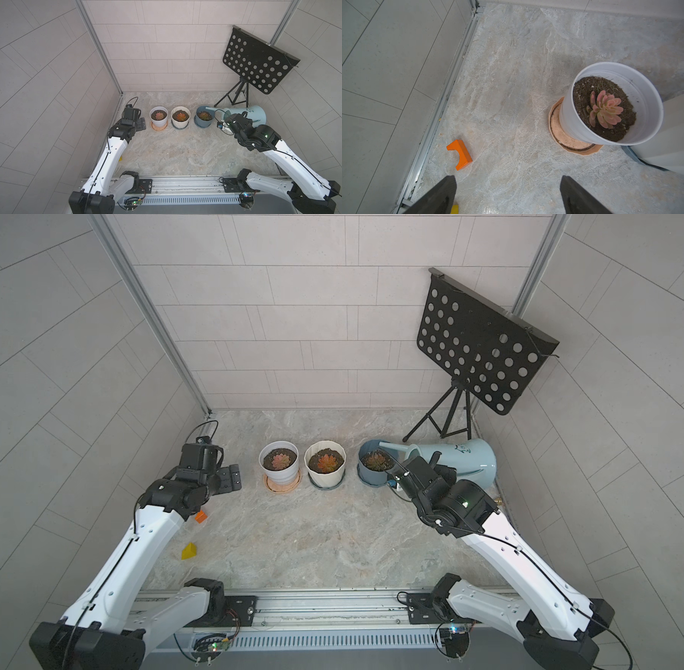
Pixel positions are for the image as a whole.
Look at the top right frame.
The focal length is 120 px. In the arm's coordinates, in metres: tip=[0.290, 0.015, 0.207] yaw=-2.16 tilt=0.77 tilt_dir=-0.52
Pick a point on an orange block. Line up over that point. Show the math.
Orange block: pixel (460, 154)
Where the gripper would land: (514, 161)
Gap right in the picture: about -0.119 m
Gap up in the picture: about 0.014 m
Picture right, in the arm's axes = (cos(yaw), sin(yaw)) = (cos(-2.16), sin(-2.16)) = (-0.556, -0.831)
Picture up, in the arm's axes = (-sin(yaw), cos(yaw)) = (0.831, -0.556)
Move = gap right * picture right + gap up * picture up = -0.119 * (-0.556, -0.831) + 0.014 * (0.831, -0.556) = (0.078, 0.091) m
New position = tip + move = (0.290, 0.015) + (0.078, 0.091) = (0.368, 0.106) m
Distance to move = sqrt(0.078^2 + 0.091^2) = 0.120 m
Lined up before moving (within 0.02 m)? 0.120 >= 0.02, so no
